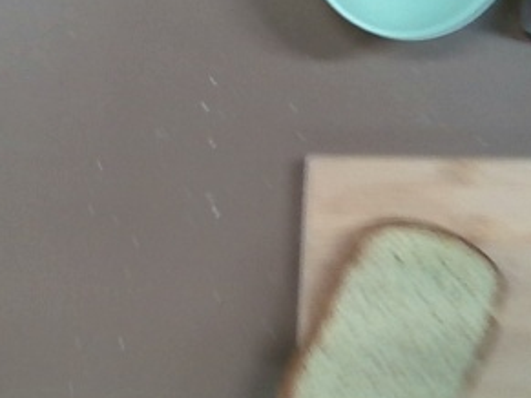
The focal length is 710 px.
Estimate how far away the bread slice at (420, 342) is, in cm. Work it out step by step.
Physical size ≈ 10.2 cm
Edge pixels: (328, 306), (475, 365)
Apparent size = sqrt((475 - 328)^2 + (365 - 306)^2) = 158 px
Depth = focal length * physical size / apparent size = 710 * 10.2 / 158 = 45.8 cm
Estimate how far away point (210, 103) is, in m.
0.461
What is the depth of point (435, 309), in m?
0.443
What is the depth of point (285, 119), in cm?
46.2
